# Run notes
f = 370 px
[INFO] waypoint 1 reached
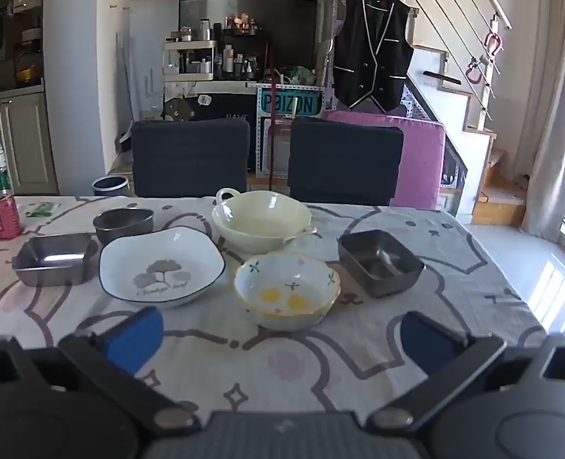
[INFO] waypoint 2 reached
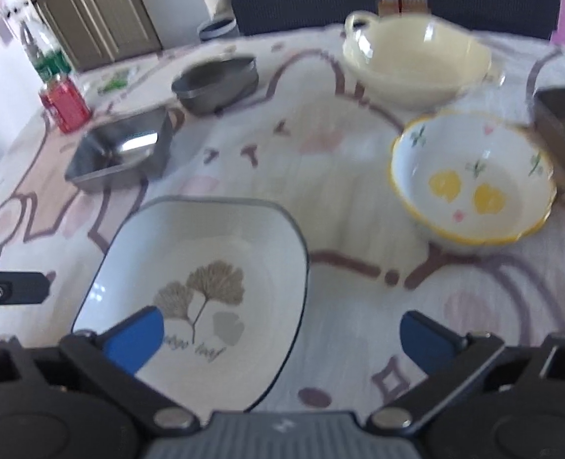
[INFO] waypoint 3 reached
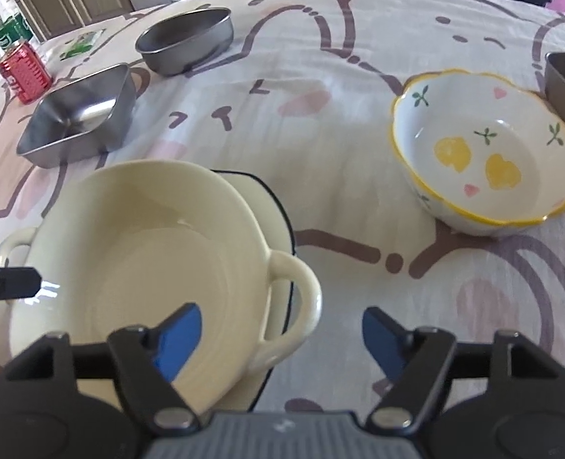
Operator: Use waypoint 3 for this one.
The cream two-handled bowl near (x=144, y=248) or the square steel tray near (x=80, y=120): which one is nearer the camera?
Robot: the cream two-handled bowl
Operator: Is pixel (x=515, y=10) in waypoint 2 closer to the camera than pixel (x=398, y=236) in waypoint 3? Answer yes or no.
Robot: no
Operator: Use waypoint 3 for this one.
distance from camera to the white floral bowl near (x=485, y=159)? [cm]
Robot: 25 cm
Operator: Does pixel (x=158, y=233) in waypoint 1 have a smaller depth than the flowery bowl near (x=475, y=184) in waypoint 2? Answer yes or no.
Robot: no
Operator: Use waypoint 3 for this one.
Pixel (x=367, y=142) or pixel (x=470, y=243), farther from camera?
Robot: pixel (x=367, y=142)
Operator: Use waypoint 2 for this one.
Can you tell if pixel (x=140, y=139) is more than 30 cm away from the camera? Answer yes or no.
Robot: yes
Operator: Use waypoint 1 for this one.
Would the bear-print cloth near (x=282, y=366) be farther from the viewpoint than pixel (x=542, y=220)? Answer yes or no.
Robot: no
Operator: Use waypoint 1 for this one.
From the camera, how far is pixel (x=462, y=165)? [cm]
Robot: 229 cm
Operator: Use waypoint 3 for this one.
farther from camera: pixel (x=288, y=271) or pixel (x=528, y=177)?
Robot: pixel (x=528, y=177)
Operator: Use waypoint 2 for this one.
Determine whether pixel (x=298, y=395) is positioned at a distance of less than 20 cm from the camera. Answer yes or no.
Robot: no
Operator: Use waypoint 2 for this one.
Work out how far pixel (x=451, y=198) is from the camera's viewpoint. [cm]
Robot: 30 cm
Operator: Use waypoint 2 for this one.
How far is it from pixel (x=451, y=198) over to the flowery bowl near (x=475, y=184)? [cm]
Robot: 3 cm
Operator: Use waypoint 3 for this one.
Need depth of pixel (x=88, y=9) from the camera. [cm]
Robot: 196 cm
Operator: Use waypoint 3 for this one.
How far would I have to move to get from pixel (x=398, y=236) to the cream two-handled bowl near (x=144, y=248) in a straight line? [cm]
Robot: 18 cm
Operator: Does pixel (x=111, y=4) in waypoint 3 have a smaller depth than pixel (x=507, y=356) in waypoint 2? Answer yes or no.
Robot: no
